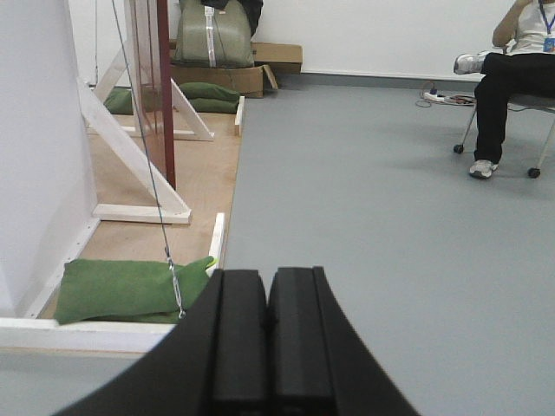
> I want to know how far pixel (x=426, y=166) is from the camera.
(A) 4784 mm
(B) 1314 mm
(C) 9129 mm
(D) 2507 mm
D
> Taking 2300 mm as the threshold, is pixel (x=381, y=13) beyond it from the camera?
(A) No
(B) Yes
B
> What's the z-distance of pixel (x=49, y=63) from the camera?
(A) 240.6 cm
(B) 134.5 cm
B
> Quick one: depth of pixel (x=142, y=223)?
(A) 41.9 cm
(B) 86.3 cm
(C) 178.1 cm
C
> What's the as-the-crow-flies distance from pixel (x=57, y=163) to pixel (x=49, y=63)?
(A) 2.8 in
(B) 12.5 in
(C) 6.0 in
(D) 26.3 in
B
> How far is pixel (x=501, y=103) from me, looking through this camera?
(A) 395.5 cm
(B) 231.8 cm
B
